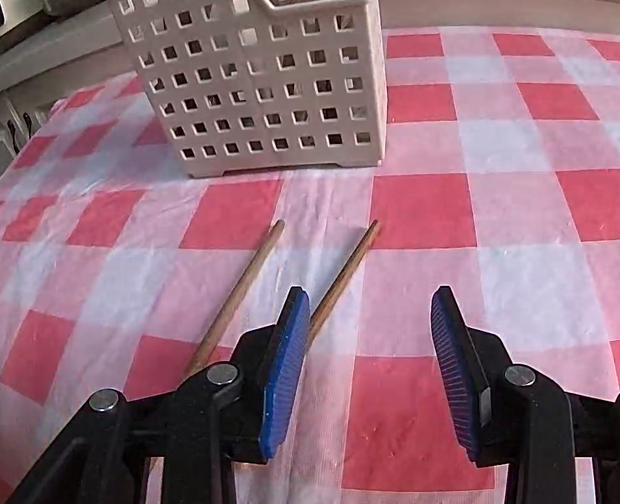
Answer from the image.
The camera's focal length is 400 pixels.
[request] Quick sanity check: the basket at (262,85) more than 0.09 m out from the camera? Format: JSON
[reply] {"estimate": true}
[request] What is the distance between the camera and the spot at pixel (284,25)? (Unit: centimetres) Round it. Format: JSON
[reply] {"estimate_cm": 18}
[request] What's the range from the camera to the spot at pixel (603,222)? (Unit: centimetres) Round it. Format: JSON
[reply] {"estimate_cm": 17}
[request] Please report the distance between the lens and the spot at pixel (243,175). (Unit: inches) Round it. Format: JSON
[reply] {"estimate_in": 10}
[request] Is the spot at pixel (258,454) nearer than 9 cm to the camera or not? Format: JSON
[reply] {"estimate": true}
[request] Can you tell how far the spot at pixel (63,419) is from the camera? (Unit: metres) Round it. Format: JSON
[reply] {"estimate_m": 0.17}
